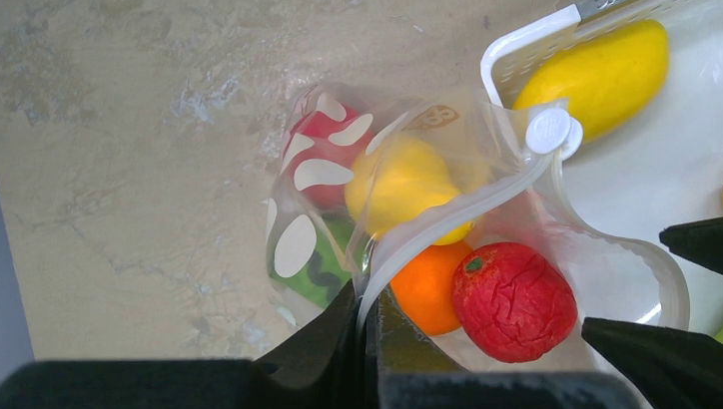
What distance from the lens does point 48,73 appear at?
0.42 metres

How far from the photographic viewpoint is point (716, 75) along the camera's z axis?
294 mm

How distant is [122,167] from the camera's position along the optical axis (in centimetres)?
40.6

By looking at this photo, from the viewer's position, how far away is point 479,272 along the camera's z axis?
23.2cm

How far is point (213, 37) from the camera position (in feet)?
1.25

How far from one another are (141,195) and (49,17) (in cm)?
18.4

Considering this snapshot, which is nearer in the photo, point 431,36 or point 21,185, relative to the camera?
point 431,36

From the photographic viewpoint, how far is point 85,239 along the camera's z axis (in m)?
0.42

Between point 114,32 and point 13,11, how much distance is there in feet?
0.34

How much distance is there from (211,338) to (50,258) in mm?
178

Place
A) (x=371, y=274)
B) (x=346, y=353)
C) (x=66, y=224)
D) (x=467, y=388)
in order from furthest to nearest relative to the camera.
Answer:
(x=66, y=224), (x=371, y=274), (x=346, y=353), (x=467, y=388)

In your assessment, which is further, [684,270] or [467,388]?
[684,270]

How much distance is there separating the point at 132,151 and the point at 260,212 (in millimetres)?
134

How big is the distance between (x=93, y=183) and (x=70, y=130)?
0.176 feet

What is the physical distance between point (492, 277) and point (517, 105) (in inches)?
5.08

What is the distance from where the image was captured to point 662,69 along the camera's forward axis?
0.881 feet

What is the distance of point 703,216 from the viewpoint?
0.30 meters

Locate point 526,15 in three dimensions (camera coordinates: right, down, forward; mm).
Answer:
(128, -147, 324)

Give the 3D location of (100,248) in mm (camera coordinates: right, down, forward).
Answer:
(-243, 42, 416)

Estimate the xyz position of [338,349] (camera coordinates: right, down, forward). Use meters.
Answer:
(-0.004, 0.028, 0.082)

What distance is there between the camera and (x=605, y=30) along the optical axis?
0.27m

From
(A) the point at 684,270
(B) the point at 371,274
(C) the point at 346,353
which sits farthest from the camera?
(A) the point at 684,270

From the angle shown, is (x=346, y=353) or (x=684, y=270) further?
(x=684, y=270)
